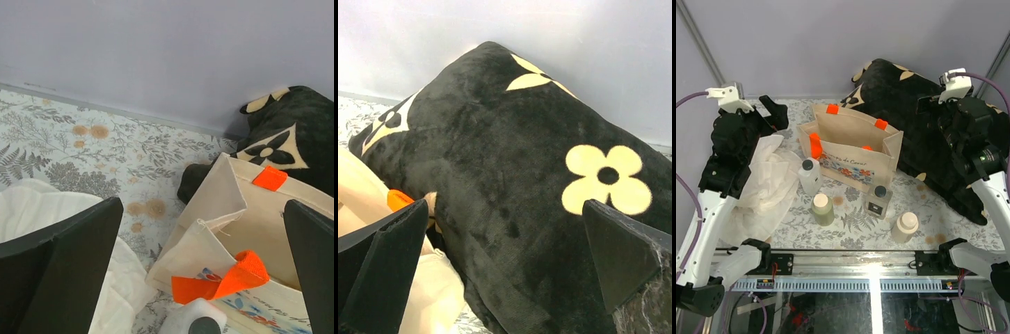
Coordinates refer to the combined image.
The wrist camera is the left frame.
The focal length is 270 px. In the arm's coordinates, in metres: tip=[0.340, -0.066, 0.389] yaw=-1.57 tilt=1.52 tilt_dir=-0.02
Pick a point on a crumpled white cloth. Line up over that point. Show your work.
Crumpled white cloth: pixel (23, 216)
Going straight down, the gripper lands at: (119, 310)
Error right in the picture ~ -0.170 m
Error up in the picture ~ 0.116 m
Picture right, in the arm's axes = (cos(yaw), sin(yaw)) = (cos(-1.57), sin(-1.57)) = (0.001, -1.000)
Picture up, in the arm's axes = (-sin(yaw), cos(yaw)) = (1.000, 0.001)
Move = error right * picture right + error up * picture up = -0.170 * (0.001, -1.000) + 0.116 * (1.000, 0.001) = (0.116, 0.170) m
Goal = tip + move = (0.340, -0.066) + (0.116, 0.170) = (0.456, 0.104) m
Length of the move = sqrt(0.116**2 + 0.170**2) = 0.206 m
Already lined up (within 0.02 m)? 0.206 >= 0.02, so no
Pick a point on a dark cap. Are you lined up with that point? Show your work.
Dark cap: pixel (203, 322)
Going straight down, the gripper lands at: (119, 310)
Error right in the picture ~ 0.078 m
Error up in the picture ~ -0.032 m
Picture right, in the arm's axes = (cos(yaw), sin(yaw)) = (cos(-1.57), sin(-1.57)) = (0.001, -1.000)
Picture up, in the arm's axes = (-sin(yaw), cos(yaw)) = (1.000, 0.001)
Move = error right * picture right + error up * picture up = 0.078 * (0.001, -1.000) + (-0.032) * (1.000, 0.001) = (-0.032, -0.078) m
Goal = tip + move = (0.340, -0.066) + (-0.032, -0.078) = (0.308, -0.144) m
Length of the move = sqrt((-0.032)**2 + (-0.078)**2) = 0.084 m
Lined up (within 0.02 m)? 0.084 >= 0.02, so no
